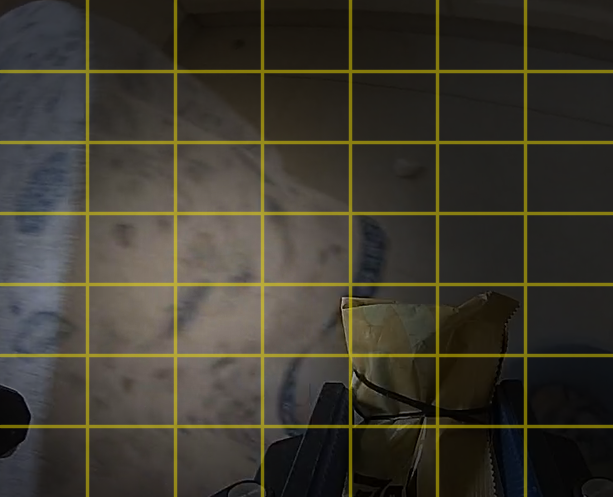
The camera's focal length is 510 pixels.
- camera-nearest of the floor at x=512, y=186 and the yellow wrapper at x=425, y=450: The yellow wrapper.
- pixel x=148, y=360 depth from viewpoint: 21 cm.
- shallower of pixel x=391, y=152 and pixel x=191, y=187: Pixel x=191, y=187.
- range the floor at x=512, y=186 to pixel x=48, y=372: 82 cm.
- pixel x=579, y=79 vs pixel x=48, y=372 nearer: Pixel x=48, y=372.
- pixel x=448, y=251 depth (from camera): 84 cm.
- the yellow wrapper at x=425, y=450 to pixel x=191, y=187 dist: 18 cm.
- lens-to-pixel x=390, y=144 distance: 97 cm.
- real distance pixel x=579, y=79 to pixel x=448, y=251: 44 cm.
